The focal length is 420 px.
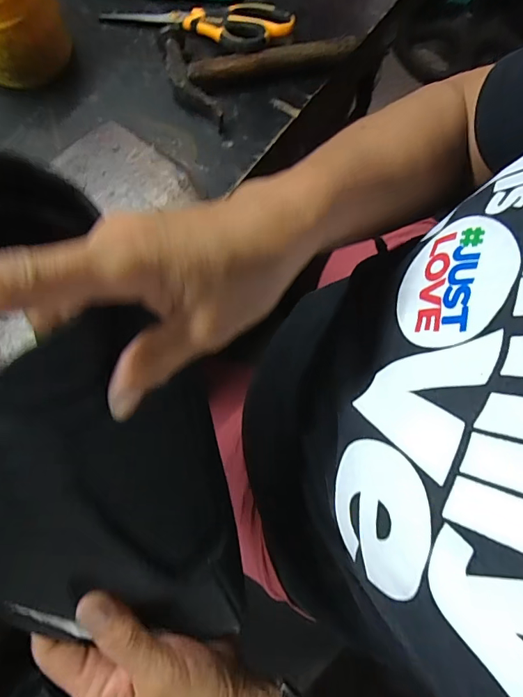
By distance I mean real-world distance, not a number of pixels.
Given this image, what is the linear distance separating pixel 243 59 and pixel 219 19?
0.186ft

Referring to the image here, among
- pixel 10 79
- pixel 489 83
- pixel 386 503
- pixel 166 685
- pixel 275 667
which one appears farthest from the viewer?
pixel 275 667

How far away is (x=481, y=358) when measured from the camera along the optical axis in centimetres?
19.3

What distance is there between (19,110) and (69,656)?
0.46m

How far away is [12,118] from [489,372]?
46.0 centimetres

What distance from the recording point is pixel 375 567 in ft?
0.62

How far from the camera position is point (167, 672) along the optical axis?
0.716 feet

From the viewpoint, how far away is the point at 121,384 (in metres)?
0.18

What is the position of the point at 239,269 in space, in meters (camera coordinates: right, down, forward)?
(-0.010, -0.032, 0.166)

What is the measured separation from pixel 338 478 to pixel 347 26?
46.7cm

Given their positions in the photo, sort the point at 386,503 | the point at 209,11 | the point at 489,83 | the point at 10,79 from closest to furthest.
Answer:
the point at 386,503 → the point at 489,83 → the point at 10,79 → the point at 209,11

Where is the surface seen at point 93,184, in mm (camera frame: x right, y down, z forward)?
(-149, -144, 350)

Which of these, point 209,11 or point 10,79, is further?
point 209,11

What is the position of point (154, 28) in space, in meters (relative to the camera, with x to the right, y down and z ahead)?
(-0.114, -0.337, 0.418)

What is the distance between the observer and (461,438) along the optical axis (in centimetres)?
17.4

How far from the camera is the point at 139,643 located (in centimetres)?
22.1

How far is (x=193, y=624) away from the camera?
9.82 inches

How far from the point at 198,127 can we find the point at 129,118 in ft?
0.22

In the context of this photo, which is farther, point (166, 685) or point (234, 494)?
point (234, 494)

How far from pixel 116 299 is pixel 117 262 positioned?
14mm

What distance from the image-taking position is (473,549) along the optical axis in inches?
6.02

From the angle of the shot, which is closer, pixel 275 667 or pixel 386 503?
pixel 386 503

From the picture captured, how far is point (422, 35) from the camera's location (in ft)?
4.27
